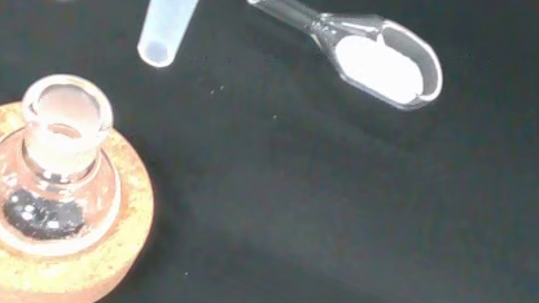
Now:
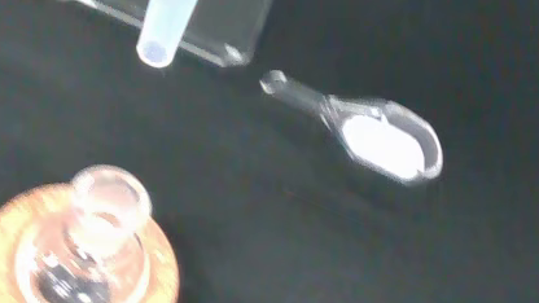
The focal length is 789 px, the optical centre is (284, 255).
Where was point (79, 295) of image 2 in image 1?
[46, 220]
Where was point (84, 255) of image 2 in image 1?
[48, 175]
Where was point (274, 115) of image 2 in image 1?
[261, 34]
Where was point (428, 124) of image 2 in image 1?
[427, 46]
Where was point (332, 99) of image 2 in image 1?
[325, 17]
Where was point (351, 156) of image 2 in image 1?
[344, 78]
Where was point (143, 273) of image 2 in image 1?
[114, 198]
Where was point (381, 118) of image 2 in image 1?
[377, 39]
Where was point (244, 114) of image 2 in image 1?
[229, 32]
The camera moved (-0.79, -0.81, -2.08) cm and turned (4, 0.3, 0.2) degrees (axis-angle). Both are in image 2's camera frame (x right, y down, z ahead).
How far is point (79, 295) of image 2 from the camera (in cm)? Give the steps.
In image 1: (46, 220)
Lens distortion: small
Without the rotation = (46, 220) rotated by (-4, -0.3, -0.2) degrees = (42, 276)
Shift in x = 42 − 79 = -37 px
Pixels from centre = 42 − 284 = -242 px
Depth = (focal length × move right − pixels from centre × move ahead) ÷ shift = (789 × (-0.79) − (-242) × (-2.08)) ÷ (-37) = (-623.31 − 503.36) ÷ (-37) = -1126.67 ÷ (-37) = 30.5 cm
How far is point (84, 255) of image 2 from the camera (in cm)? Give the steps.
In image 1: (48, 175)
Lens distortion: small
Without the rotation = (48, 175) rotated by (-4, -0.3, -0.2) degrees = (44, 231)
Shift in x = 44 − 84 = -40 px
Pixels from centre = 44 − 284 = -240 px
Depth = (focal length × move right − pixels from centre × move ahead) ÷ shift = (789 × (-0.79) − (-240) × (-2.08)) ÷ (-40) = (-623.31 − 499.2) ÷ (-40) = -1122.51 ÷ (-40) = 28.1 cm
